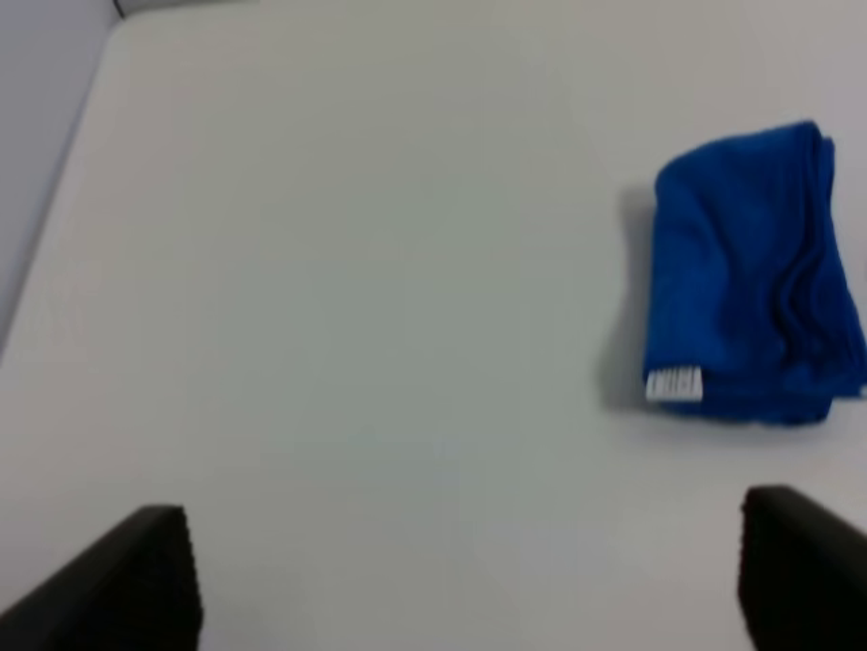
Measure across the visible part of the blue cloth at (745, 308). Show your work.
Physical span ≈ 14.4 cm
Endpoints: (718, 140), (764, 421)
Apparent span = √((764 − 718)² + (421 − 140)²) = 285 px
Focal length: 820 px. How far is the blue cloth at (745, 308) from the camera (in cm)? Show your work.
Depth = focal length × physical span / apparent span = 820 × 14.4 / 285 = 41.4 cm
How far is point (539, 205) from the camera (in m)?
0.488
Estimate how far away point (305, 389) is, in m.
0.442
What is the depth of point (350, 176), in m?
0.523
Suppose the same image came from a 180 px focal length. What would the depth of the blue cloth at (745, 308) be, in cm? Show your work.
Depth = focal length × physical span / apparent span = 180 × 14.4 / 285 = 9.1 cm
